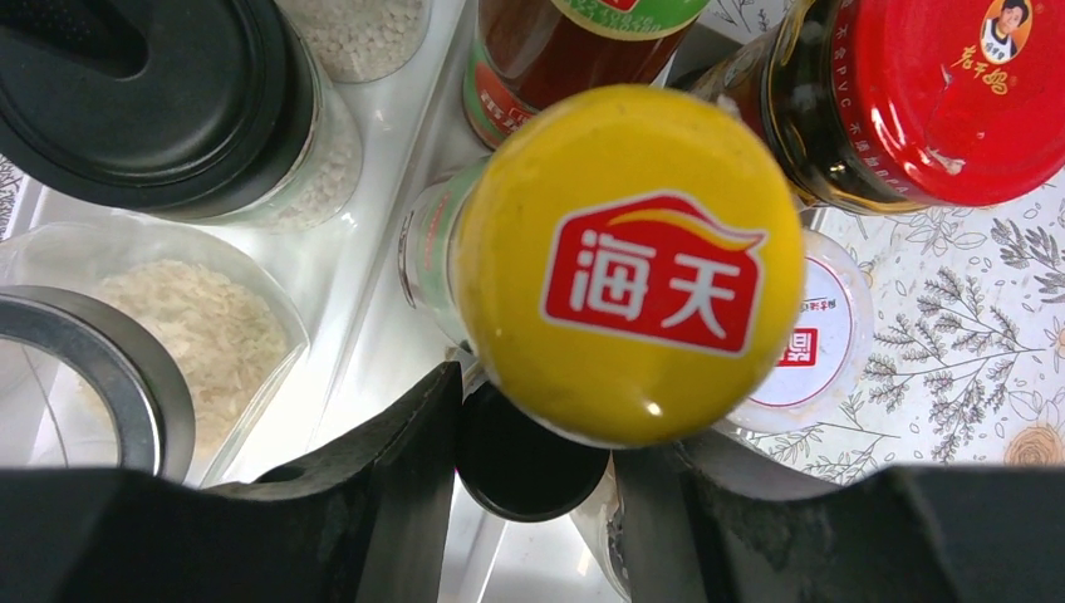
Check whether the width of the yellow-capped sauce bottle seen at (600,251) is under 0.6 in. nope
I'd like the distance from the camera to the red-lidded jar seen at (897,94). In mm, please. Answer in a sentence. The camera is separated from the red-lidded jar seen at (897,94) by 111 mm.
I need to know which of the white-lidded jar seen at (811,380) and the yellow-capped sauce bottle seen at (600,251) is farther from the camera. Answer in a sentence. For the white-lidded jar seen at (811,380) versus the yellow-capped sauce bottle seen at (600,251), the deeper object is the white-lidded jar.
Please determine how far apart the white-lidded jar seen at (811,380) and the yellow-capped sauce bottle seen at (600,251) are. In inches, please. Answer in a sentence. The Euclidean distance from the white-lidded jar seen at (811,380) to the yellow-capped sauce bottle seen at (600,251) measures 5.5 in.
